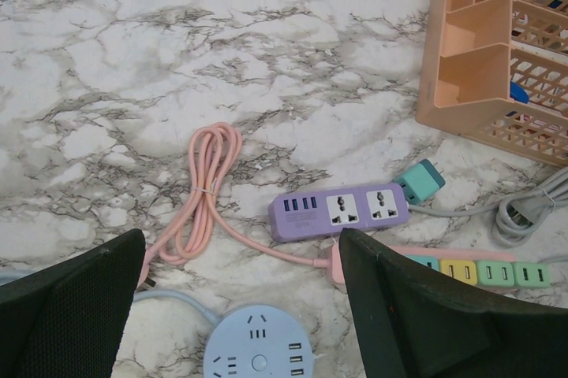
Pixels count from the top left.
To help someone find the round blue socket hub at (259,346), should I tell them to look right of the yellow plug at (463,271) in the image?
A) yes B) no
B
Would cropping away the right half of the photo leave the yellow plug at (463,271) in it?
A) yes B) no
B
Does a band rising from the image's bottom edge touch the round blue socket hub at (259,346) before it touches the yellow plug at (463,271)?
A) yes B) no
A
